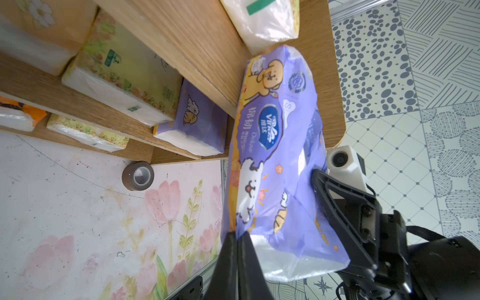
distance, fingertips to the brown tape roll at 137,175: 335 mm
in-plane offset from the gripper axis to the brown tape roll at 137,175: 210 mm left, 124 mm down
